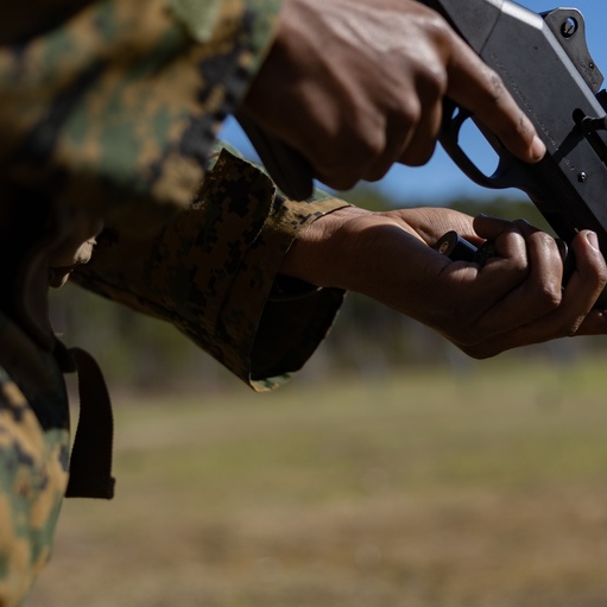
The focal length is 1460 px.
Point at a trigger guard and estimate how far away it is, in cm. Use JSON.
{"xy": [463, 158], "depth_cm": 78.9}
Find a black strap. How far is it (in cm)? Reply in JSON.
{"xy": [92, 432], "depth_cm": 79.4}
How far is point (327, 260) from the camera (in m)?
0.874
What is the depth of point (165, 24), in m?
0.621
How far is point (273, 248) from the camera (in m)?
0.879
